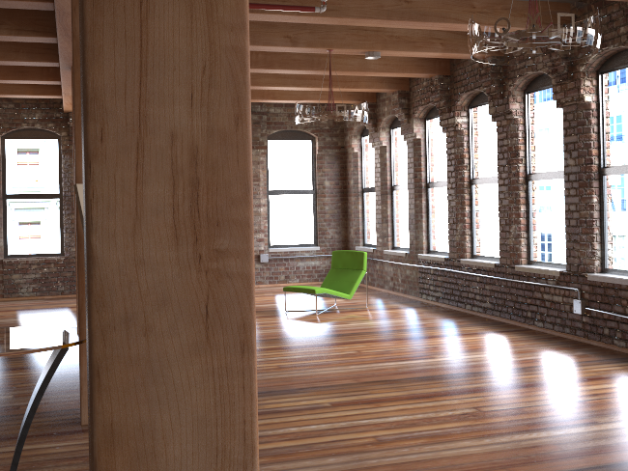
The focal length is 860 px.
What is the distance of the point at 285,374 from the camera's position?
732cm

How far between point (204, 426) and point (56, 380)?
20.3ft

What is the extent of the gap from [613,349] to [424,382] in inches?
89.3

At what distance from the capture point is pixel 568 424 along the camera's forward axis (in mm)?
5349

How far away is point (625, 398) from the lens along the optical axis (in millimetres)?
5989

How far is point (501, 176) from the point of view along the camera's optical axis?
998 cm

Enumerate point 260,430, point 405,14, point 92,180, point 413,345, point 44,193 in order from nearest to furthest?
point 92,180, point 260,430, point 405,14, point 413,345, point 44,193

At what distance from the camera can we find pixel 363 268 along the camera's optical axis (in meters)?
11.7

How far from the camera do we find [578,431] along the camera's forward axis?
516 cm

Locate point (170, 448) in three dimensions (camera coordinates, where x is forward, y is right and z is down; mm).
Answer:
(1545, -252, 376)

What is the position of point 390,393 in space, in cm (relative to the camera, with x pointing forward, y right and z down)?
(643, 58, 118)

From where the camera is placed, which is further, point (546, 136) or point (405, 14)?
point (546, 136)

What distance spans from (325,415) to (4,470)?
2.02 metres

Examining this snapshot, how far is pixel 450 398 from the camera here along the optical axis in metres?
6.19

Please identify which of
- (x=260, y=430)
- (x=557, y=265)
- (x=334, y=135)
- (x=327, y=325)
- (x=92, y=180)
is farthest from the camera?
(x=334, y=135)

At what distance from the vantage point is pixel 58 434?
558cm

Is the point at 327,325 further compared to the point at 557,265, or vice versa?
the point at 327,325

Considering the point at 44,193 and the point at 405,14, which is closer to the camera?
the point at 405,14

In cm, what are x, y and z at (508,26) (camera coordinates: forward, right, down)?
(481, 111, -120)

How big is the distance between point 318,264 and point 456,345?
7430mm

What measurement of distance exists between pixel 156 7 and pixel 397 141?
12412mm

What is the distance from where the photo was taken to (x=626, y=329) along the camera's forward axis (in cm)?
776

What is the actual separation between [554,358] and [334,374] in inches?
79.1
